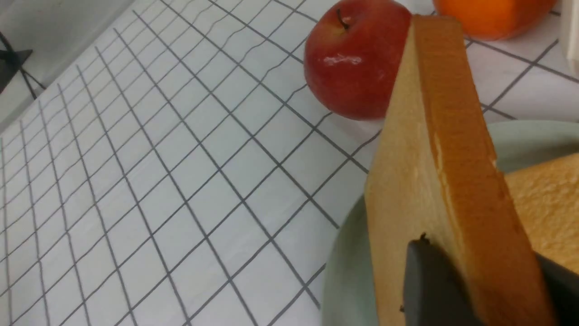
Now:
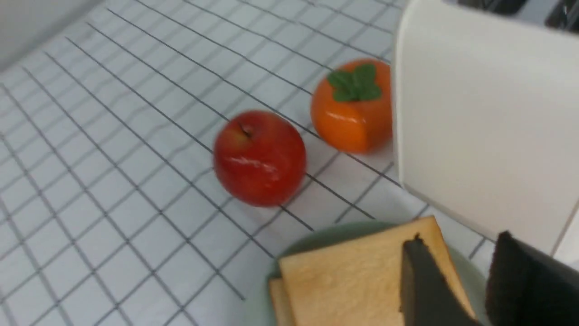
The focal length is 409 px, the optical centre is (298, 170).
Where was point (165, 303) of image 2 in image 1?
[255, 234]
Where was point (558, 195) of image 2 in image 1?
out of view
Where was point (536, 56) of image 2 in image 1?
out of view
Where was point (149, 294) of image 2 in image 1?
[238, 224]
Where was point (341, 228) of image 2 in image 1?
hidden
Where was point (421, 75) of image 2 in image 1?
out of view
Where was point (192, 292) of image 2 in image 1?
[284, 221]
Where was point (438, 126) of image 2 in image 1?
out of view
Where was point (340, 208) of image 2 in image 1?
hidden
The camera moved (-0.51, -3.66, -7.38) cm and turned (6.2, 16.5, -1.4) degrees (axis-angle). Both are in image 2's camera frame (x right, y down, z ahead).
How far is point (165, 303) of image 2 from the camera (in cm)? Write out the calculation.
Same point in image 1: (255, 234)
Lens distortion: small
Corrected for the turn = (255, 234) rotated by (-6.2, -16.5, 1.4) degrees = (123, 285)
Shift in x = 123 - 165 = -42 px
Pixels from centre = 123 - 298 = -175 px
Depth = (focal length * move right - pixels from centre * move ahead) / shift = (409 * (-0.51) - (-175) * (-7.38)) / (-42) = (-208.59 - 1291.5) / (-42) = -1500.09 / (-42) = 35.7 cm
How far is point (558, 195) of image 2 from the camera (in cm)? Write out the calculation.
Same point in image 1: out of view, so can't triangulate
Depth by eye: about 21.5 cm
